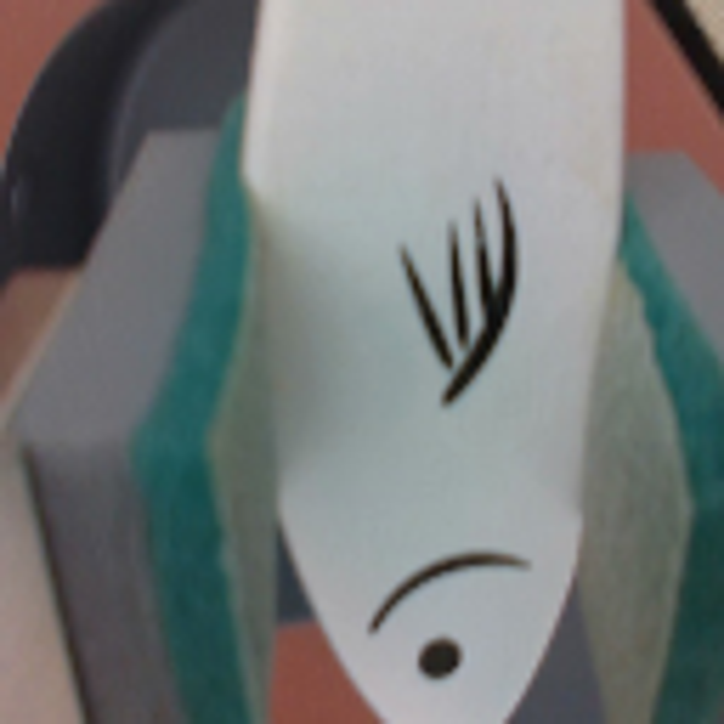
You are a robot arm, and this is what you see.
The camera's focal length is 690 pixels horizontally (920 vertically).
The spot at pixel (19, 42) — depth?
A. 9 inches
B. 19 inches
A. 9 inches

